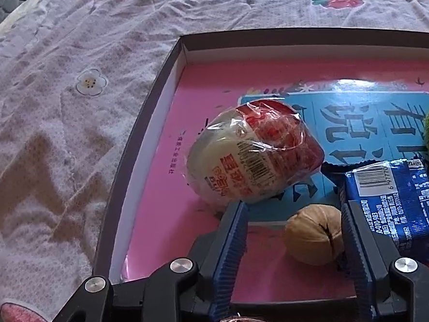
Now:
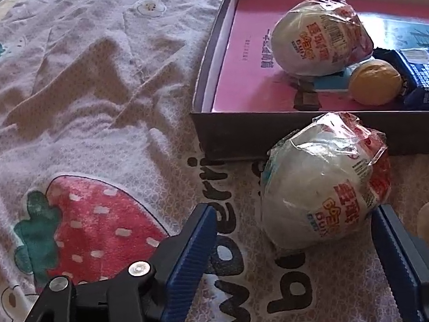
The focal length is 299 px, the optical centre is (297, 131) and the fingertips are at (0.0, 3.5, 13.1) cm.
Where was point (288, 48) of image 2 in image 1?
[203, 182]
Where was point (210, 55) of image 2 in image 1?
[124, 182]
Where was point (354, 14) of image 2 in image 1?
[289, 128]
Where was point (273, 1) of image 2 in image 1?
[223, 70]
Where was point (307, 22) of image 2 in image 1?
[221, 152]
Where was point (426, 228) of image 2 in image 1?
out of view
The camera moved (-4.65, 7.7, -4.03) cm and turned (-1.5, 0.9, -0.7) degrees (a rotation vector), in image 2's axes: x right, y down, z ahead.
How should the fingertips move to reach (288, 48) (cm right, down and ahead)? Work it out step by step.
Match in image 1: (203, 182)
Lens distortion: small
With the camera's turn undone = (203, 182) rotated by (1.5, -0.9, 0.7) degrees = (198, 173)
Shift in y = 173 - 48 = 125 px
Pixels from centre = 173 - 131 = 42 px
Depth = (focal length · move down - pixels from centre · move ahead) / shift = (299 · 7.7 - 42 · (-4.03)) / 125 = (2302.3 - (-169.26)) / 125 = 2471.56 / 125 = 19.8 cm
Right of the camera = (x - centre x) · depth / focal length = (288 - 297) · 19.8 / 299 = -0.6 cm
Down from the camera = (y - centre y) · depth / focal length = (48 - 131) · 19.8 / 299 = -5.5 cm
Offset = (right, down, depth) - fingertips = (-0.6, -5.5, 19.8) - (0.0, 3.5, 13.1) = (-0.6, -9.0, 6.7) cm
Between the fingers? no
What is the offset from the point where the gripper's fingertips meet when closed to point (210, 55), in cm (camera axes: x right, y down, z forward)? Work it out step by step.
Match in image 1: (124, 182)
Lens distortion: too large to triangulate
Depth ≈ 19.6 cm
Right of the camera ≈ -6.0 cm
Down from the camera ≈ -5.2 cm
Offset = (right, down, depth) - fingertips = (-6.0, -5.2, 19.6) - (0.0, 3.5, 13.1) = (-6.0, -8.7, 6.5) cm
Between the fingers? no
